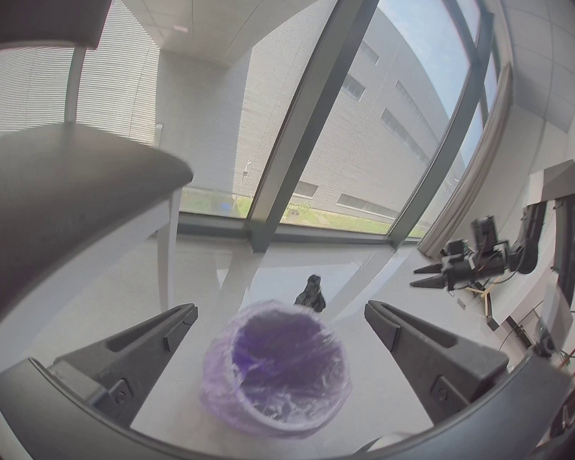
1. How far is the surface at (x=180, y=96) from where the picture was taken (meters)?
0.443 m
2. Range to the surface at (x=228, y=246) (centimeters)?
76.3 cm
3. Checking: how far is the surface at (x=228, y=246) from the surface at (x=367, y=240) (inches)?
42.0 in
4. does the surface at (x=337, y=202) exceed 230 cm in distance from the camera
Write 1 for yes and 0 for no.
0
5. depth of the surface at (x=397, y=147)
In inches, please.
39.3 in
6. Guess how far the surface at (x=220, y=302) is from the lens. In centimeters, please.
54.5 cm
